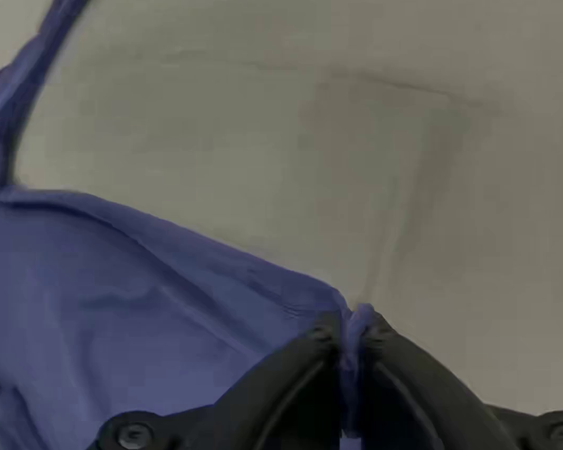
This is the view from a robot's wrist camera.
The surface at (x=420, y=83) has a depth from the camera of 0.19 metres.
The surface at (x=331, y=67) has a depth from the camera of 0.22 metres.
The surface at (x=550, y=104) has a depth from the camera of 0.16 metres.
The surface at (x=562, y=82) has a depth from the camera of 0.16 metres.
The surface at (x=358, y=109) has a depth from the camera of 0.21 metres.
